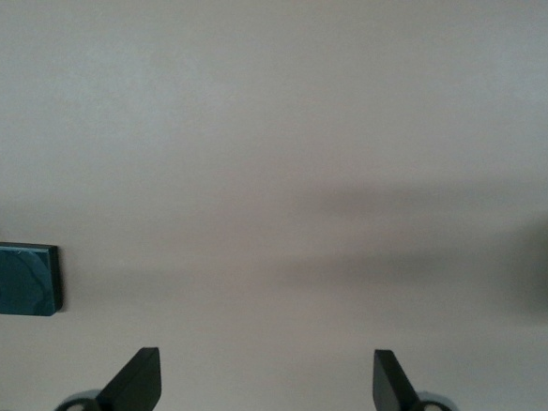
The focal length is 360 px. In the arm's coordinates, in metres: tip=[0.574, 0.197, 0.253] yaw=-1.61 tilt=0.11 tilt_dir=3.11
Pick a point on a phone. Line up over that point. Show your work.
Phone: at (26, 278)
Where the gripper would land: (281, 228)
Gap right in the picture: about -0.290 m
Gap up in the picture: about -0.049 m
Picture right, in the arm's axes = (cos(yaw), sin(yaw)) = (cos(-1.61), sin(-1.61)) = (-0.039, -0.999)
Picture up, in the arm's axes = (-sin(yaw), cos(yaw)) = (0.999, -0.039)
Move = gap right * picture right + gap up * picture up = -0.290 * (-0.039, -0.999) + (-0.049) * (0.999, -0.039) = (-0.038, 0.292) m
New position = tip + move = (0.574, 0.197) + (-0.038, 0.292) = (0.536, 0.489) m
Distance to move = sqrt((-0.038)^2 + 0.292^2) = 0.294 m
Lined up before moving (within 0.02 m)? 0.294 >= 0.02, so no
